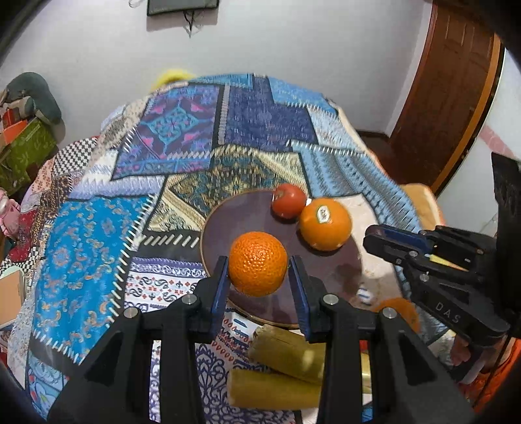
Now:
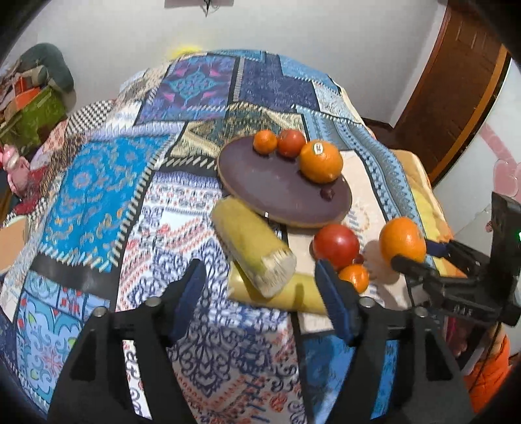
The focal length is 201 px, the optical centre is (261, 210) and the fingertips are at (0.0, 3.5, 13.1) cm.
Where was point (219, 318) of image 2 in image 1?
[222, 422]
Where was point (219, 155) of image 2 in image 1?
[203, 231]
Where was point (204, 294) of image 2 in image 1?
[204, 401]
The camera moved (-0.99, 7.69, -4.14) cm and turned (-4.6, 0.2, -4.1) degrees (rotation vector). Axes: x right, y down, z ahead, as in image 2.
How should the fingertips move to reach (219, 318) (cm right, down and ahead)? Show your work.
In image 1: (222, 422)
Lens distortion: too large to triangulate
Depth ≈ 14.6 cm
Right of the camera ≈ -3.4 cm
Down from the camera ≈ 8.9 cm
From the fingertips = (right, down, depth) - fingertips = (-3.4, 8.9, 14.6) - (0.0, 3.5, 13.1) = (-3.4, 5.4, 1.5) cm
Between the fingers? no
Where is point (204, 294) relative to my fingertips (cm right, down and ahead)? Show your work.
In image 1: (204, 401)
Lens distortion: too large to triangulate
Depth ≈ 15.9 cm
Right of the camera ≈ -5.0 cm
Down from the camera ≈ 7.3 cm
From the fingertips = (right, down, depth) - fingertips = (-5.0, 7.3, 15.9) - (0.0, 3.5, 13.1) = (-5.0, 3.8, 2.8) cm
Between the fingers? no
